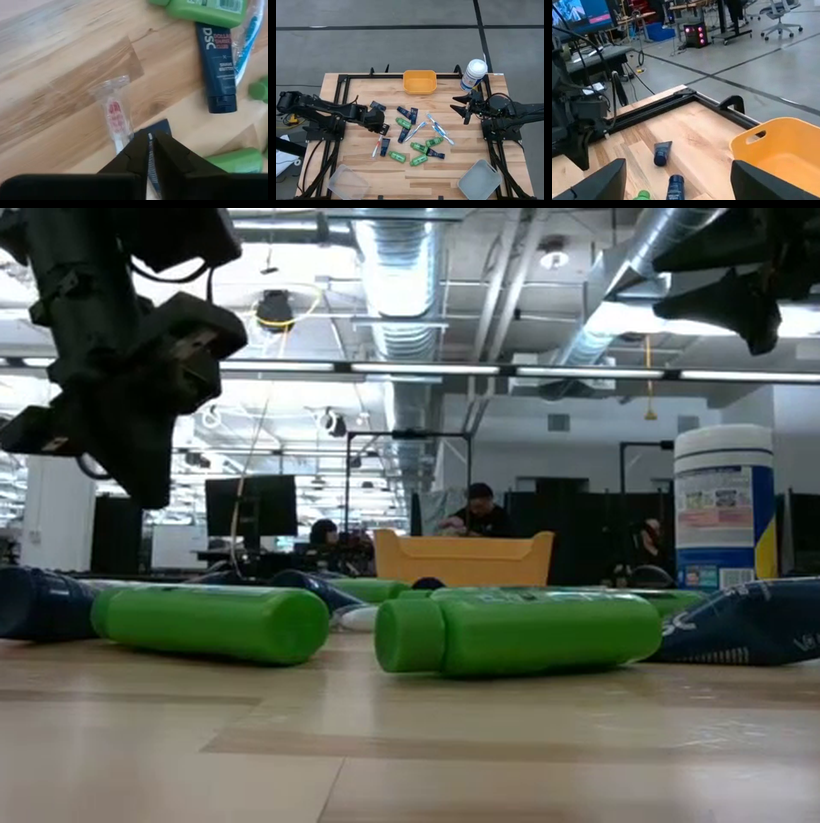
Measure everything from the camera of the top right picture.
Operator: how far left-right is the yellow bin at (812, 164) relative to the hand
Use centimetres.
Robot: 26.8 cm to the right to line up with the yellow bin at (812, 164).
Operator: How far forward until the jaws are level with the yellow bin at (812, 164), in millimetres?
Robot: Approx. 284 mm.
